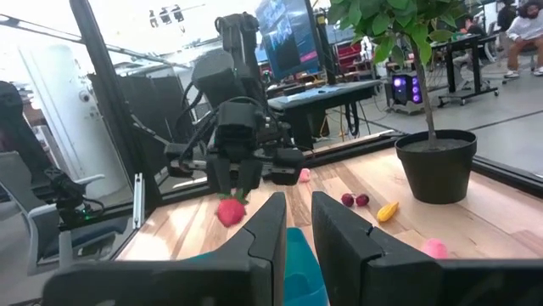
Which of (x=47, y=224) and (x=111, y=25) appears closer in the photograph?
(x=47, y=224)

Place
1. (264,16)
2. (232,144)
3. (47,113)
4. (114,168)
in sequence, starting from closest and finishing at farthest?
(232,144) < (264,16) < (47,113) < (114,168)

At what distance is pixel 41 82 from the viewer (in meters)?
3.218

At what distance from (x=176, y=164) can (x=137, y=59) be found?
447.7 centimetres

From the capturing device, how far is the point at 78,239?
1.554 meters

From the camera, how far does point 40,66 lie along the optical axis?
3227 millimetres

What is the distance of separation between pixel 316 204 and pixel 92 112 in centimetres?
429.4

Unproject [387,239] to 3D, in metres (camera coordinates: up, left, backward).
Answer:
(-0.021, -0.028, -0.066)

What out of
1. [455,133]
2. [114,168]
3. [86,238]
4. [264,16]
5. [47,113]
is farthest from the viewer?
[114,168]

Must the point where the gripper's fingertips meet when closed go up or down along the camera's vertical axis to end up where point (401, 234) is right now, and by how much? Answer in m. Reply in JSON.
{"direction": "down", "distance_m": 0.099}

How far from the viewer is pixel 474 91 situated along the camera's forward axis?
4071 mm

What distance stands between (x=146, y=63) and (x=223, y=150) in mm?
4485

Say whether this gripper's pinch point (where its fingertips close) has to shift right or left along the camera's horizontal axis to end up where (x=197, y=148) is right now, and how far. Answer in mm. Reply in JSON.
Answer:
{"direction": "left", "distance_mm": 114}

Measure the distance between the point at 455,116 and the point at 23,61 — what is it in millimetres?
5404

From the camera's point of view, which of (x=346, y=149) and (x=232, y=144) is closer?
(x=232, y=144)

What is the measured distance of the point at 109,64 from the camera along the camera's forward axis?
2.223ft

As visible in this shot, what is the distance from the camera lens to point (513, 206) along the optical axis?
0.399 m

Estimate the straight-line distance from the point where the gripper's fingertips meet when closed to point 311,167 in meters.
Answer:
0.661

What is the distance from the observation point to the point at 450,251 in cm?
34.7

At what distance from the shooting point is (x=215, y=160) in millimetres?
354

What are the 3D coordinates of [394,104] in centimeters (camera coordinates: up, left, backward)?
(85.9, -211.2, -472.3)

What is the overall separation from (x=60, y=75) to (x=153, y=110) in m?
1.141

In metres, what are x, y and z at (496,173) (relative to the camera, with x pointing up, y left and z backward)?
(-0.034, -0.391, -0.474)

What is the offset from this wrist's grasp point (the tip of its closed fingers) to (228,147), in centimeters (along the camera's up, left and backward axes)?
(2.7, 6.7, -25.0)

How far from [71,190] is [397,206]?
0.814m

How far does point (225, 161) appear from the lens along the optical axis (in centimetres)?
35.6

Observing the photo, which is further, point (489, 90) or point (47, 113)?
point (489, 90)
